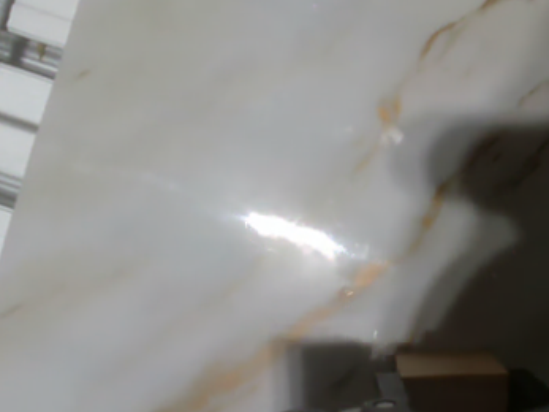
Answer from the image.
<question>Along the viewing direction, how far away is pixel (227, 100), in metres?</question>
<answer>0.238</answer>
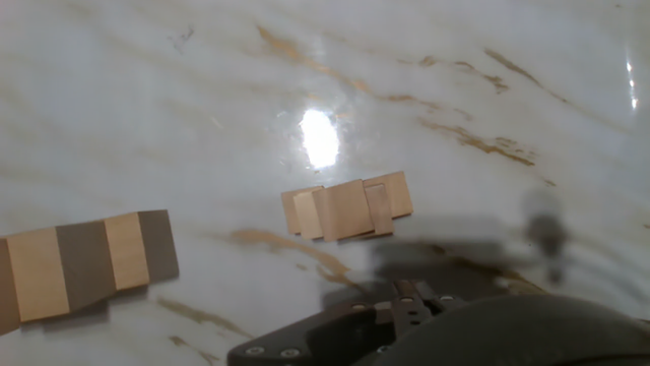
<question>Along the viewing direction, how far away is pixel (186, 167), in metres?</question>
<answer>0.351</answer>
